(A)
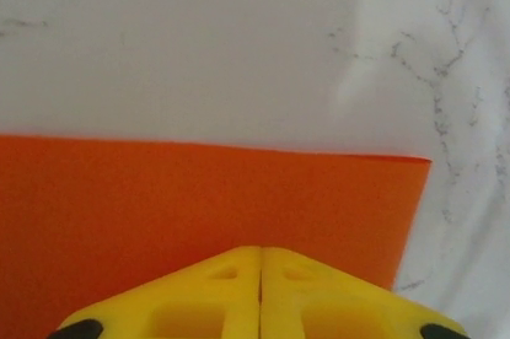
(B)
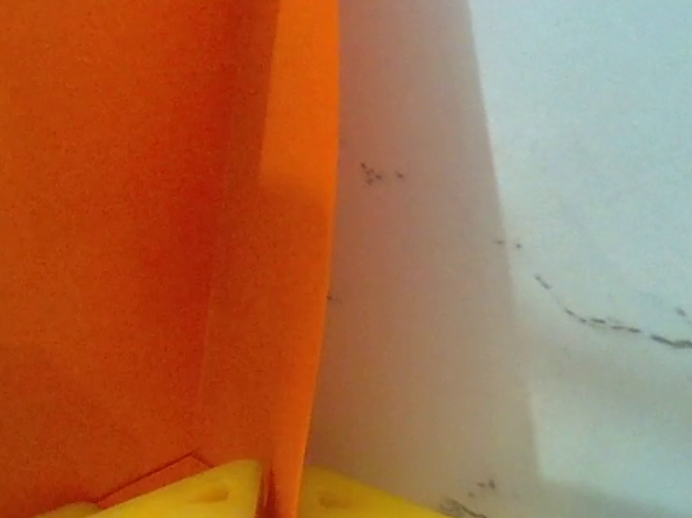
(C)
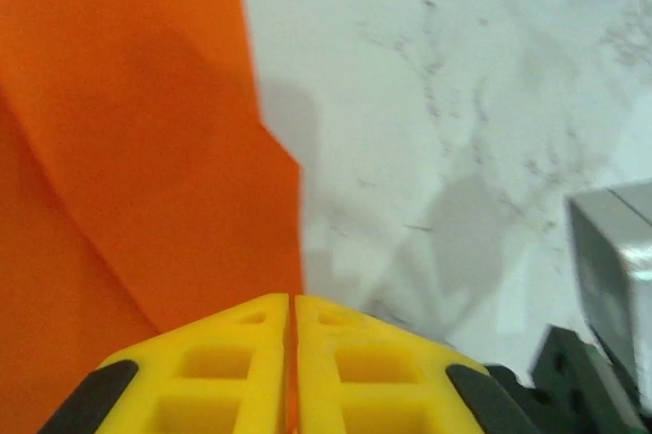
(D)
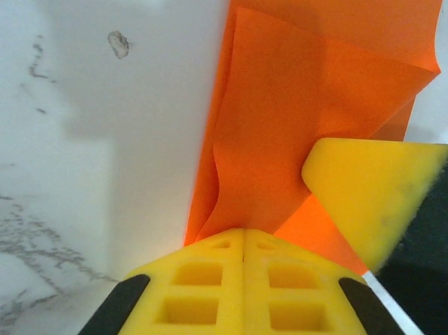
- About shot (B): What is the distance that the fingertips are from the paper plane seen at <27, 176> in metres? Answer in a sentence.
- The straight-line distance between the gripper tips and the paper plane seen at <27, 176> is 0.056 m.
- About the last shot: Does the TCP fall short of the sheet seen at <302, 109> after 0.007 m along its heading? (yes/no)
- Yes.
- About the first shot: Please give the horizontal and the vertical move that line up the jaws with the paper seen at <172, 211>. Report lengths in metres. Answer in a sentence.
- To point right at the paper seen at <172, 211>, I need to shift 0.015 m to the left and 0.020 m up.
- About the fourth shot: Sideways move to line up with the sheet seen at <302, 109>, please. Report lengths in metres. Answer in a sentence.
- To line the gripper up with the sheet seen at <302, 109>, it needs to move 0.018 m to the right.
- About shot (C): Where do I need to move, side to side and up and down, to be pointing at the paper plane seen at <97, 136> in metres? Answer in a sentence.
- Pointing the fingers straight at the paper plane seen at <97, 136> calls for a shift of 0.041 m to the left and 0.035 m up.
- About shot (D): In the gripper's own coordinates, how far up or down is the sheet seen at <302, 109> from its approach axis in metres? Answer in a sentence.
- In end-effector coordinates, the vertical delta from the gripper's pointing axis to the sheet seen at <302, 109> is 0.040 m up.
